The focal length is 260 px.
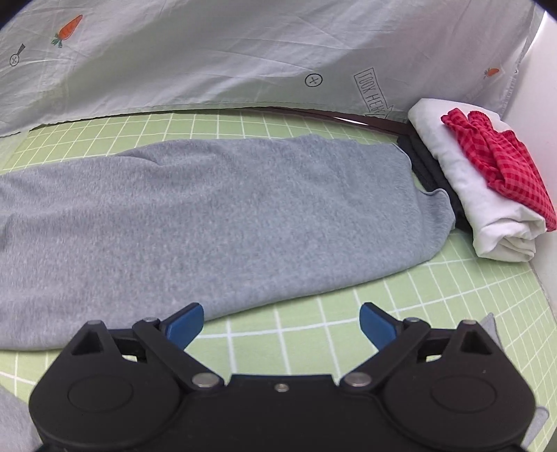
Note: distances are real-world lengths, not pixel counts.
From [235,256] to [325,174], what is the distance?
0.17m

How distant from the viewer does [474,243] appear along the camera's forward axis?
0.28m

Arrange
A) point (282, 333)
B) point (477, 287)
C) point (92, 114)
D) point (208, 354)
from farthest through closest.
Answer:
point (92, 114) > point (477, 287) > point (282, 333) > point (208, 354)

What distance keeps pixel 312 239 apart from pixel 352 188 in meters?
0.11

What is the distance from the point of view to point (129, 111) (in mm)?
335

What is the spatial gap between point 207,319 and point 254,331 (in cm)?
3.6

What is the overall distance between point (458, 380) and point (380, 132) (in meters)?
0.54

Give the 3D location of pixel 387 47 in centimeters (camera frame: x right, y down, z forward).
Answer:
(16.6, -31.1, 30.4)

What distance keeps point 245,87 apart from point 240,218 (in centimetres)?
24.8

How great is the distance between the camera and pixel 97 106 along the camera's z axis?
1.031 feet

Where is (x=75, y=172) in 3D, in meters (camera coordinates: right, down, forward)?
(-0.238, -0.079, 0.216)

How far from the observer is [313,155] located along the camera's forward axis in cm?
33.4

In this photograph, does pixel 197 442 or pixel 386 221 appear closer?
pixel 197 442

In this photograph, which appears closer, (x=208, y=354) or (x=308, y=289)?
(x=208, y=354)

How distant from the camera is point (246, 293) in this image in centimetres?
19.2

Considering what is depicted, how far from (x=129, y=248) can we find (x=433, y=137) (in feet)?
1.50

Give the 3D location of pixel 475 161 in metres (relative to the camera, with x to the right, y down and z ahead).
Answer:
(0.268, -0.112, 0.277)

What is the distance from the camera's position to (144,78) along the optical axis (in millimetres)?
315

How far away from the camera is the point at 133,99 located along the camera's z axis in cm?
33.0

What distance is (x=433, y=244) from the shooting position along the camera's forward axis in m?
0.29

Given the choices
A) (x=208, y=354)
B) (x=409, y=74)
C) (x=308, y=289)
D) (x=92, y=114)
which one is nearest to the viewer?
(x=208, y=354)

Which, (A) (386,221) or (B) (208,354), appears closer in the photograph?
(B) (208,354)

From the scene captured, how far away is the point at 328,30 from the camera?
0.29m
